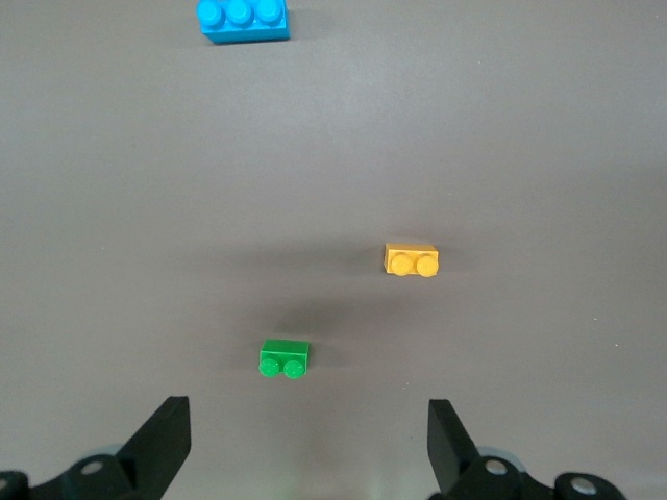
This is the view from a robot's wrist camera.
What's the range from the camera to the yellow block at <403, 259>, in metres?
Looks like 0.492 metres.

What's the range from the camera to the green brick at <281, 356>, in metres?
Looks like 0.531 metres.

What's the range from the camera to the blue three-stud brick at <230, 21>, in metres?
Looks like 0.436 metres.

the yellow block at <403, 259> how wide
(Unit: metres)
Around 0.037 metres across.

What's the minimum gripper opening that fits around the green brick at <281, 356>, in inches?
The green brick at <281, 356>: about 1.7 inches.

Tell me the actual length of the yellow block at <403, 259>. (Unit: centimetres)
I make the yellow block at <403, 259> about 6.3 centimetres.

